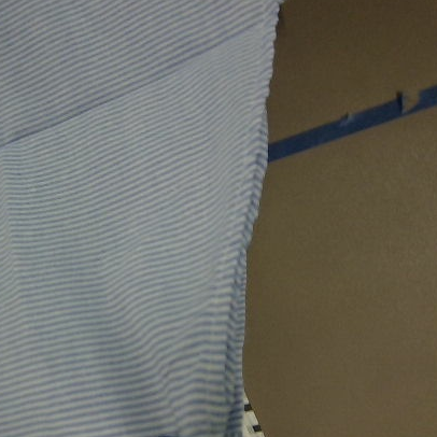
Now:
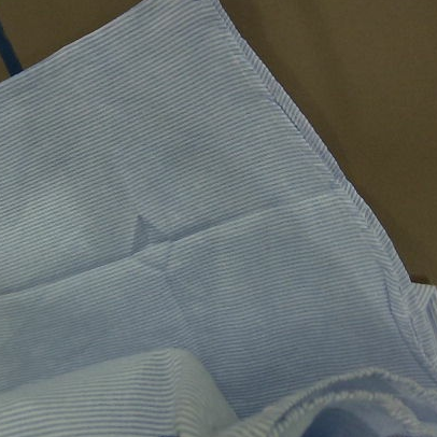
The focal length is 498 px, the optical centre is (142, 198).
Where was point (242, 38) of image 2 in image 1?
out of view
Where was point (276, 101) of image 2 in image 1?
out of view
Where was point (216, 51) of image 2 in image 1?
out of view
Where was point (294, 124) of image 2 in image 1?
out of view
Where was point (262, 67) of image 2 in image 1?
out of view
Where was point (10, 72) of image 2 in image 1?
out of view
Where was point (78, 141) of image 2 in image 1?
out of view
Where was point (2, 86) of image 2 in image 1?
out of view
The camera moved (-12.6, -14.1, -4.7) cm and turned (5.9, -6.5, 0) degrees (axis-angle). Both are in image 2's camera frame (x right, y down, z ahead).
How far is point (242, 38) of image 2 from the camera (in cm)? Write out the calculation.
In image 1: out of view, so can't triangulate
Estimated depth ≈ 27.3 cm
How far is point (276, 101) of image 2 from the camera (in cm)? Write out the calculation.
In image 1: out of view, so can't triangulate
Estimated depth ≈ 26.9 cm
